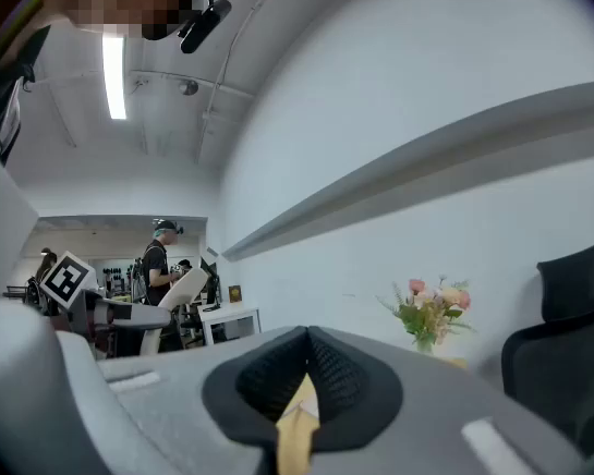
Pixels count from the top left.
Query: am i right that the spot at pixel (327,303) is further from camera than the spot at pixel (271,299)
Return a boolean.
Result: false
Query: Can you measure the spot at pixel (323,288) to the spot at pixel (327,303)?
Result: 9.4 cm
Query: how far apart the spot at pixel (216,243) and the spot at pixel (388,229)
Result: 303.8 cm
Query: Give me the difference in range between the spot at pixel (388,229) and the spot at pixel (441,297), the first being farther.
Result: 38.3 cm
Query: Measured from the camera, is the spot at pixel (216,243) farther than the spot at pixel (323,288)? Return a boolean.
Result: true
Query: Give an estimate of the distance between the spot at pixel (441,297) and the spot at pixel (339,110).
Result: 84.5 cm
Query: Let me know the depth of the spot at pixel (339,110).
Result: 66.3 cm
